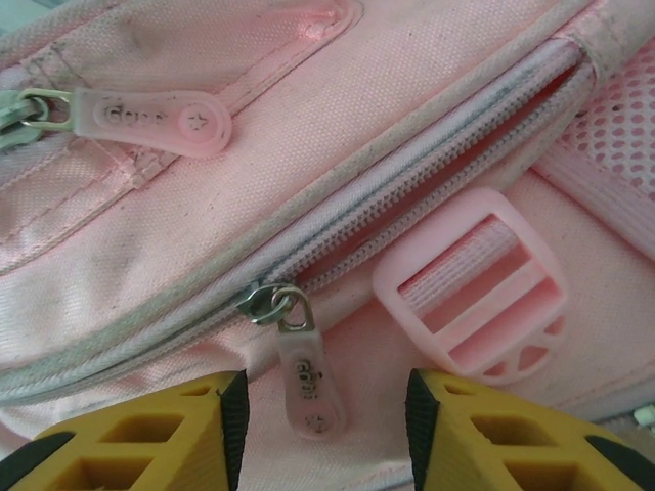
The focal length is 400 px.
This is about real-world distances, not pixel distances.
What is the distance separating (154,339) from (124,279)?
0.056ft

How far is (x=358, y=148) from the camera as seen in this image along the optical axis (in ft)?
0.28

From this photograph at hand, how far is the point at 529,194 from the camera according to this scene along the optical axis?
0.330 feet

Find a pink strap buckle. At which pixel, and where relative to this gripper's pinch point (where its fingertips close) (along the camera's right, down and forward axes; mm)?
[472,288], offset (30, -26, -8)

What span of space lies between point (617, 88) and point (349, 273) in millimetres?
79

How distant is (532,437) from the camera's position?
6.7 centimetres

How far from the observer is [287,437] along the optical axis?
0.11m

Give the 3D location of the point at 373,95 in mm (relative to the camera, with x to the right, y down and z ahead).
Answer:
(9, -32, 86)

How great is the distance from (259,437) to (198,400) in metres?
0.04

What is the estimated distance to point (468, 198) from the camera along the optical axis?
8.7cm

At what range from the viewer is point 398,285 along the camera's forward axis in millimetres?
87

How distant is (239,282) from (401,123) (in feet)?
0.16

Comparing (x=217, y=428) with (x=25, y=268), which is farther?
(x=25, y=268)

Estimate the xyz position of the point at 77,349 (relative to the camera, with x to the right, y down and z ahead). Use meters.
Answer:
(-0.061, 0.025, 0.096)

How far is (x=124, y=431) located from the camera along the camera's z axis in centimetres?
6.8

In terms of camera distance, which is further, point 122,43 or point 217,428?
point 122,43

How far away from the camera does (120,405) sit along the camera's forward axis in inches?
2.85

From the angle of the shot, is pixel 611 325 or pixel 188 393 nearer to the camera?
pixel 188 393
